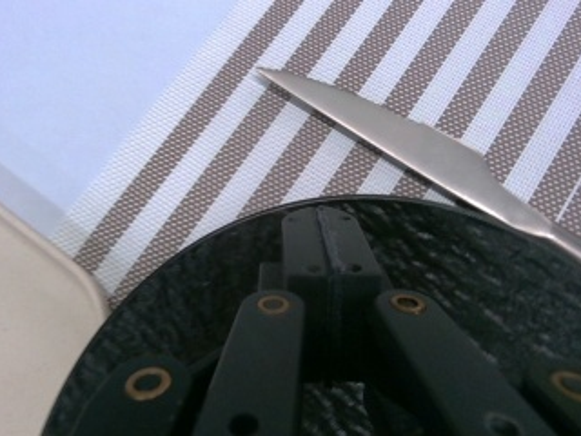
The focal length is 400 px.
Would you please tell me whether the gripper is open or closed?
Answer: The gripper is closed, with its fingertips together.
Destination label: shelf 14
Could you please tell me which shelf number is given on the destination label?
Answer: The destination label gives shelf 14.
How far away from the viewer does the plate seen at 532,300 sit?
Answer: 12.4 cm
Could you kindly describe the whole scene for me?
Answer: A black gripper is held over a dark, round plate with a textured surface. Beyond it, a silver knife lies on a brown-and-white striped mat on a pale surface. The rounded edge of a beige item shows at the left.
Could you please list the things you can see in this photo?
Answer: I can see a silver knife, a striped mat, a dark round plate, part of a beige rounded-edged item, and a black gripper.
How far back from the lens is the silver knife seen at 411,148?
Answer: 15.8 cm
